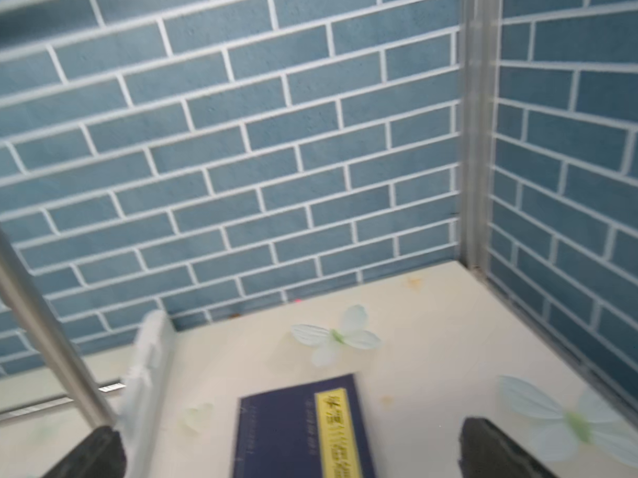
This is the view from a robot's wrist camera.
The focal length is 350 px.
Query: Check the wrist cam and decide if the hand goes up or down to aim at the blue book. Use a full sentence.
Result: To aim directly at the blue book, the end effector must shift, in its own camera frame, down.
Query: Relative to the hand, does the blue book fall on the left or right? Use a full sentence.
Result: Measured against the claw, the blue book lies right.
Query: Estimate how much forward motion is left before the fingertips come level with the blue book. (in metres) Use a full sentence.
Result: The approach depth from the fingertips to the blue book is about 0.133 m.
